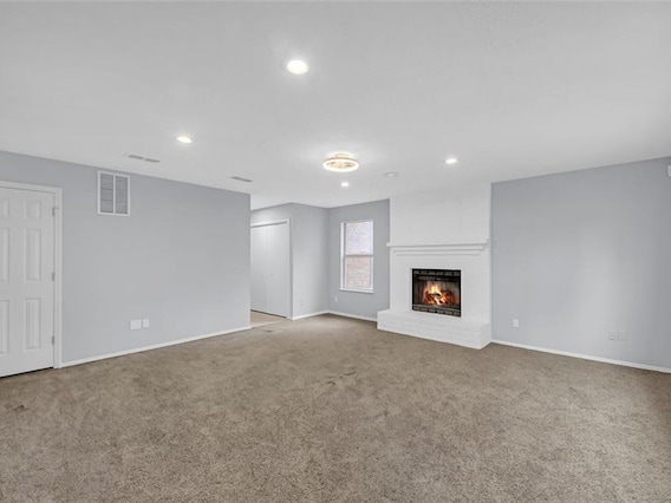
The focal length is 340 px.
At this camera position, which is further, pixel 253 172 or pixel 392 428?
pixel 253 172

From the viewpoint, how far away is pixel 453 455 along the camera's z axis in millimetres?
2191

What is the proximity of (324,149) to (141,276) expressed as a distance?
3174 millimetres

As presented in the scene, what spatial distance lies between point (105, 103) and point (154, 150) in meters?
1.15

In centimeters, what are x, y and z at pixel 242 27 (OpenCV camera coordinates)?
(-46, -112, 170)

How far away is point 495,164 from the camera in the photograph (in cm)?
405

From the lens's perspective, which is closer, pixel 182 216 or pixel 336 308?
pixel 182 216

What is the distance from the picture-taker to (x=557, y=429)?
249cm

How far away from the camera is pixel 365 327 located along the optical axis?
20.1 feet

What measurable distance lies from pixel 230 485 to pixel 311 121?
262 cm

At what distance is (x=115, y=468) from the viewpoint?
7.03ft

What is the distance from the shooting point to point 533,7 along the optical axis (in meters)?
1.50

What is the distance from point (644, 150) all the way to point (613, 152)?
0.91 feet

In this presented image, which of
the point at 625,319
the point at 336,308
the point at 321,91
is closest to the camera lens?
the point at 321,91

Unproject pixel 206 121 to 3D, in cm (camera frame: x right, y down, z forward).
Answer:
(-109, -110, 288)

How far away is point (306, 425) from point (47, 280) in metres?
3.56

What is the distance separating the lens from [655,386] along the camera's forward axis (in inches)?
128

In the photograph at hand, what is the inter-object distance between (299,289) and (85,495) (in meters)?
5.28

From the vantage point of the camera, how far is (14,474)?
2.12m

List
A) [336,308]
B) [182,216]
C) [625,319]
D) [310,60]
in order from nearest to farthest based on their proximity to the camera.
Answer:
[310,60]
[625,319]
[182,216]
[336,308]

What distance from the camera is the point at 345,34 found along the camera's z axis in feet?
5.67

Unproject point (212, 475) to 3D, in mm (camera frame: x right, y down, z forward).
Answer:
(-737, 1344, 2044)
